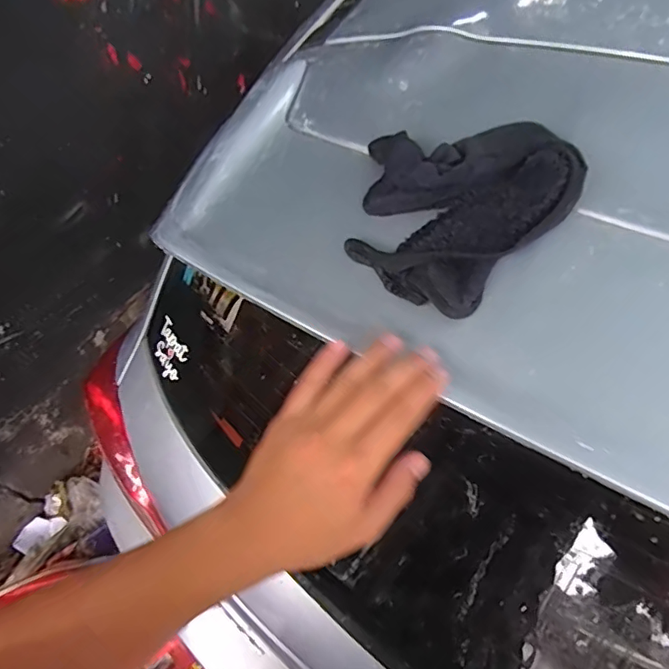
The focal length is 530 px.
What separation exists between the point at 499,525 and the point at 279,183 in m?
0.374

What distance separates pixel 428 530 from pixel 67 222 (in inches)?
44.30

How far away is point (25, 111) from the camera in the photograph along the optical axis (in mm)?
1048

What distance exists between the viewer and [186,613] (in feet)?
1.113

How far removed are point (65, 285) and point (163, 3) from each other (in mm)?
693

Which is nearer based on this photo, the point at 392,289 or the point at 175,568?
the point at 175,568

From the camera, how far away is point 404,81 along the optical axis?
0.517 m

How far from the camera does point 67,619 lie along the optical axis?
0.324 meters

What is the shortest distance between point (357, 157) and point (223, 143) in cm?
14.5

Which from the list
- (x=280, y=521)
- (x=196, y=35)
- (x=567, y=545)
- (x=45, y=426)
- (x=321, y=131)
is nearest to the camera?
(x=280, y=521)

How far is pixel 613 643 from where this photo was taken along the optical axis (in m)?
0.445

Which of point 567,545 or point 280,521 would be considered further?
point 567,545

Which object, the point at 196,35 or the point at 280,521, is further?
the point at 196,35

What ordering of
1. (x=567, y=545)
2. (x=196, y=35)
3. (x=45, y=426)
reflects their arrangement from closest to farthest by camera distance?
(x=567, y=545) < (x=196, y=35) < (x=45, y=426)

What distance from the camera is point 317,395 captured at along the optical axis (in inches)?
14.36

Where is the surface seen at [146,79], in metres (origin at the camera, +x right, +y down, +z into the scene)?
(-0.438, -0.594, 1.237)

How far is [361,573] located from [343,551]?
0.808 ft

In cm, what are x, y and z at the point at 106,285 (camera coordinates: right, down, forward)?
(-61.2, -13.1, 142.7)

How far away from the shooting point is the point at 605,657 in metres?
0.450

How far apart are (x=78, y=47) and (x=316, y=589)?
1.091 m

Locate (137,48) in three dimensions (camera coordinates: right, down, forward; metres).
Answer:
(-0.437, -0.633, 1.174)

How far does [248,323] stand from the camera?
2.045 ft

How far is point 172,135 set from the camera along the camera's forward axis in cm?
138.8
